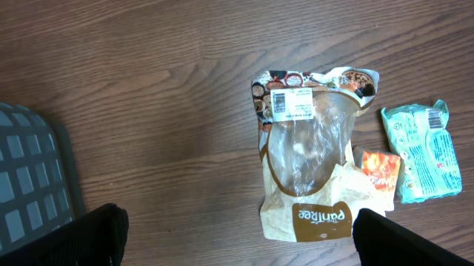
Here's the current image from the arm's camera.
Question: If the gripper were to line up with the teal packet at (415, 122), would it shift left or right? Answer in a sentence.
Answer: To bring the tool in line with the teal packet at (415, 122), nudge it right.

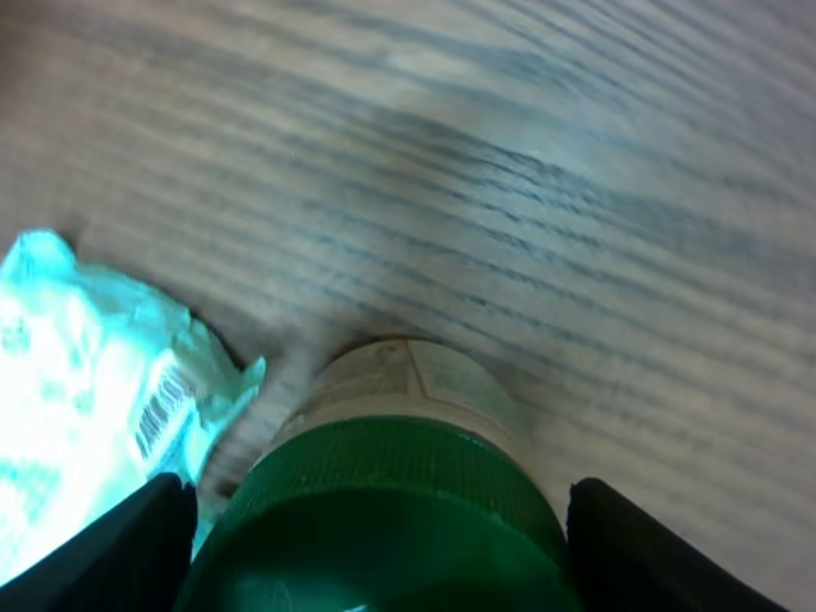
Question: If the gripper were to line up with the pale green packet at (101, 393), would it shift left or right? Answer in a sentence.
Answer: To bring the tool in line with the pale green packet at (101, 393), nudge it left.

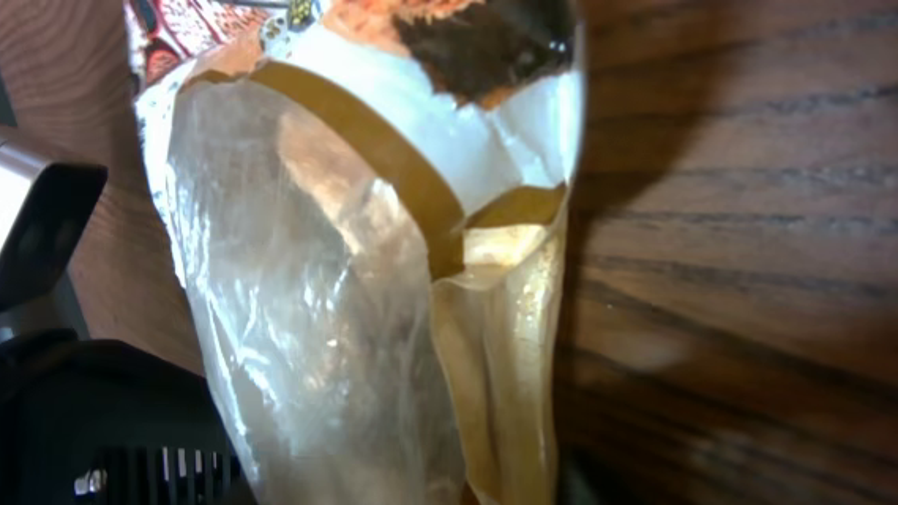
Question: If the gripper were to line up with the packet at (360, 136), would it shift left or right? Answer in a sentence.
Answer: To bring the tool in line with the packet at (360, 136), nudge it left.

